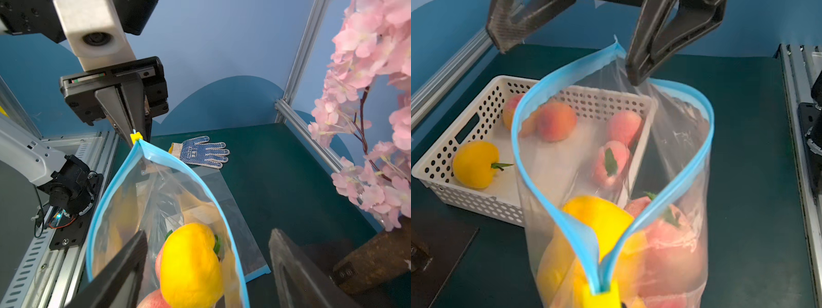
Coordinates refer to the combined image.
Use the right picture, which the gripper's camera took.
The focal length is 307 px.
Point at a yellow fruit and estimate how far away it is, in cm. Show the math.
Pixel: (476, 165)
Edge pixels: (461, 147), (492, 180)
Size in the image = √((492 - 461)² + (180 - 147)²) = 45 px
Physical size ≈ 7.1 cm
Depth = focal length × physical size / size in the image = 307 × 7.1 / 45 = 48.4 cm
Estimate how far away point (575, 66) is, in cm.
18.6
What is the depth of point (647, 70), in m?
0.141
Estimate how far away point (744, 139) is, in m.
0.549
